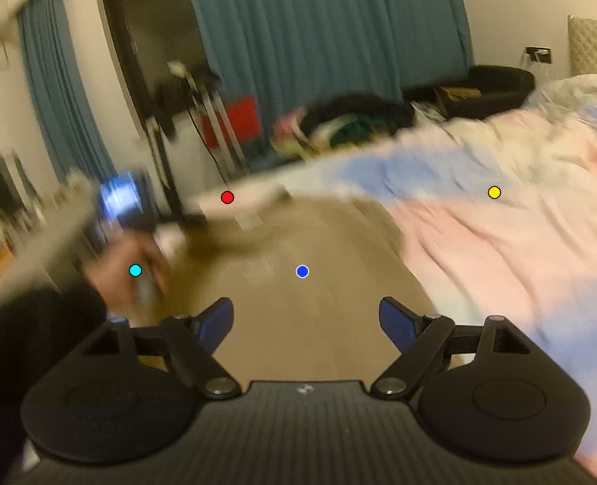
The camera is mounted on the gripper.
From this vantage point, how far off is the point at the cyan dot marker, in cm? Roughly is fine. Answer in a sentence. Relative to the camera, the point at the cyan dot marker sits at a depth of 33 centimeters.
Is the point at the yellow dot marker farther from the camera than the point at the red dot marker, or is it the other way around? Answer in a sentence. As for the point at the yellow dot marker and the point at the red dot marker, the farther away is the point at the red dot marker.
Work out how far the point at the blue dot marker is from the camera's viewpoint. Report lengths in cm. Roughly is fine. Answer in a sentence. The point at the blue dot marker is at a depth of 44 centimeters.
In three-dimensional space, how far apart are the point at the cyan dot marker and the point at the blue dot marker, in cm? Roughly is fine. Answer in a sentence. distance from the point at the cyan dot marker to the point at the blue dot marker is roughly 24 centimeters
